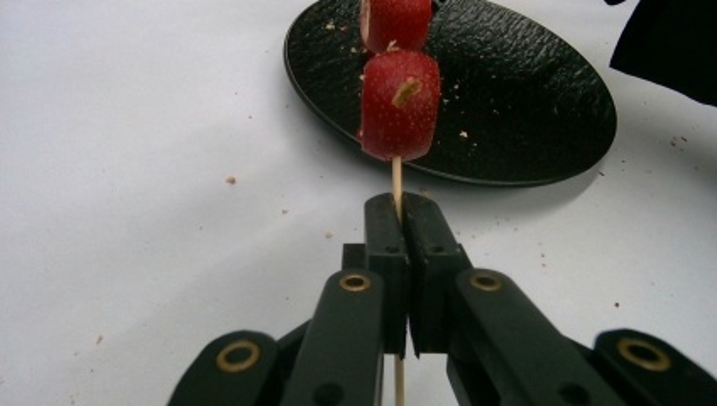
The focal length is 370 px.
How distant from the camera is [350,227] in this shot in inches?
6.79

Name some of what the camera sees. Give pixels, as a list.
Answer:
- thin wooden skewer [398,178]

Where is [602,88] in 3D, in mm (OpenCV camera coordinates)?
(158, -74, 236)

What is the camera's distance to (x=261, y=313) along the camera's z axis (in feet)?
0.468

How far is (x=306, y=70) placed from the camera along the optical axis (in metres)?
0.210

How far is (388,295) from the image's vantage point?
3.09 inches

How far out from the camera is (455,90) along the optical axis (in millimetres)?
236

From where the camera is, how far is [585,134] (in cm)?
21.0

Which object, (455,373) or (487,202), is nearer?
(455,373)

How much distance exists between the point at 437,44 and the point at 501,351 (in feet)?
0.845

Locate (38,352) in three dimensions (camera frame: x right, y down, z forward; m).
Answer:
(-0.110, 0.051, 0.125)

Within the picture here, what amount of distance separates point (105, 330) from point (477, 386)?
5.18 inches

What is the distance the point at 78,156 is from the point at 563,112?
27.2 centimetres

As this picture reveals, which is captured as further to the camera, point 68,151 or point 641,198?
point 641,198

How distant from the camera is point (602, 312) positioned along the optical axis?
0.531 ft

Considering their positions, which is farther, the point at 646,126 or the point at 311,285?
the point at 646,126

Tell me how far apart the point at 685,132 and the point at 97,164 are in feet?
1.207

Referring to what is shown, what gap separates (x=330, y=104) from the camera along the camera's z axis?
196 mm
